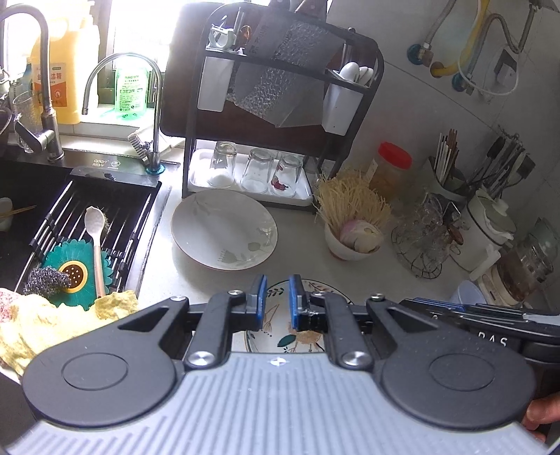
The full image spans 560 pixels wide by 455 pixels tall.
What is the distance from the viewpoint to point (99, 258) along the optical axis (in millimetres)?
413

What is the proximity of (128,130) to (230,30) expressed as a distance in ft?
1.353

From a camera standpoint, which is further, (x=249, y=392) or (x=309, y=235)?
(x=309, y=235)

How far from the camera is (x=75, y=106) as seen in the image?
0.482 meters

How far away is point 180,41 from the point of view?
372 mm

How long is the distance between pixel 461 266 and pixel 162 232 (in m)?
0.772

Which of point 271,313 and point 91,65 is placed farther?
point 91,65

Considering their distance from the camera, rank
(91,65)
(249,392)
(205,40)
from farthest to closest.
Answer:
1. (91,65)
2. (205,40)
3. (249,392)

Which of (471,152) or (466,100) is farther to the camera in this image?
(471,152)

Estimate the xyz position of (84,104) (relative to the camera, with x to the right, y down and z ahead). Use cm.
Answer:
(-35.6, -21.2, 34.2)

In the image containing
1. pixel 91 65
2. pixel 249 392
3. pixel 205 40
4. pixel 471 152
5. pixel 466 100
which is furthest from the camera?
pixel 471 152

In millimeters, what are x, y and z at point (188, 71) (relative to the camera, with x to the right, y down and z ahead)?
(-170, -278, 410)

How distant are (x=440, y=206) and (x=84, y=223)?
839mm

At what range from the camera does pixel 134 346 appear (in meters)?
0.058

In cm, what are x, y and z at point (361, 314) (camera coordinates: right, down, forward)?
(3.1, 3.6, 9.3)

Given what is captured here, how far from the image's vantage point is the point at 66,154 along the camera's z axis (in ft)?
1.596

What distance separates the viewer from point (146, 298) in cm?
34.3

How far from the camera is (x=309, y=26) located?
1.028 feet

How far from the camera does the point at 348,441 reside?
34 mm

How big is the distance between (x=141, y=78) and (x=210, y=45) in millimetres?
320

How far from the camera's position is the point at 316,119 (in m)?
0.460

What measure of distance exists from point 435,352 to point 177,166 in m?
0.615

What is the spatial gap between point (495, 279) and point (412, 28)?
716 millimetres
